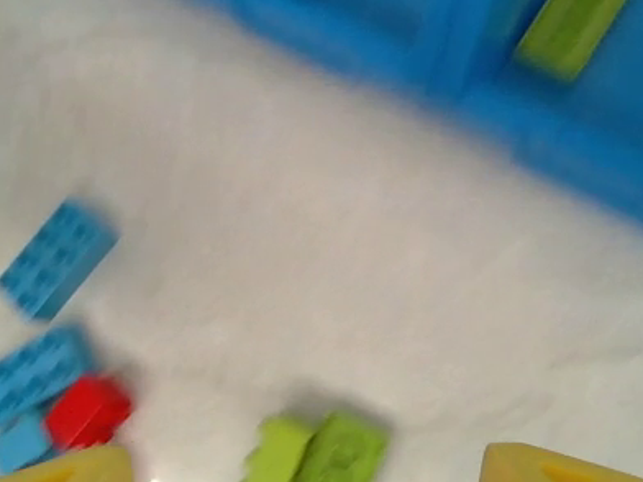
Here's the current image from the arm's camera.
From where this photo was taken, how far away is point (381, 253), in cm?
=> Maybe 32.7 centimetres.
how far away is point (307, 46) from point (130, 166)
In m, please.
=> It's about 0.125 metres.
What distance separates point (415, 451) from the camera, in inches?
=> The camera is 12.1 inches from point (415, 451).
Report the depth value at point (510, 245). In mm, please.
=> Close to 316 millimetres.
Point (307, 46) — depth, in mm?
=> It's 315 millimetres away.
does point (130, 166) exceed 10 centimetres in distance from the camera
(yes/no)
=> Yes
